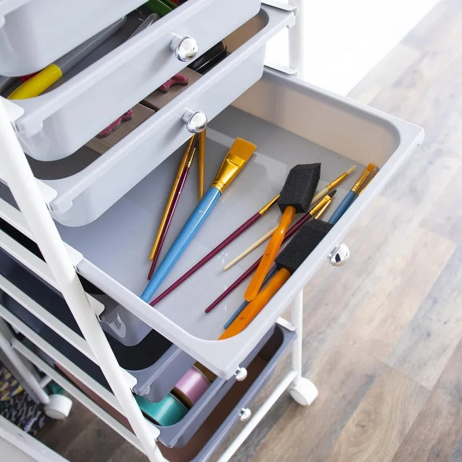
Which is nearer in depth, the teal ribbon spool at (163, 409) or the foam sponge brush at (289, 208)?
Comparing the teal ribbon spool at (163, 409) with the foam sponge brush at (289, 208), the nearer to the camera is the foam sponge brush.
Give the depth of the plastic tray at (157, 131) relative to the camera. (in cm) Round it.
In camera coordinates, the plastic tray at (157, 131) has a depth of 80 centimeters.
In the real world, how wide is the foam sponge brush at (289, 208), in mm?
In reality, the foam sponge brush at (289, 208) is 23 millimeters wide.
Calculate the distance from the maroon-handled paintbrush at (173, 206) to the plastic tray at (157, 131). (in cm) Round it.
The segment joining the maroon-handled paintbrush at (173, 206) and the plastic tray at (157, 131) has a length of 14 centimeters.
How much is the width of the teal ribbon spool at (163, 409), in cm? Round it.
A grasp on the teal ribbon spool at (163, 409) requires a jaw opening of about 4 centimeters.
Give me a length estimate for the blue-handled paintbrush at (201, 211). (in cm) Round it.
The maximum extent of the blue-handled paintbrush at (201, 211) is roughly 20 centimeters.
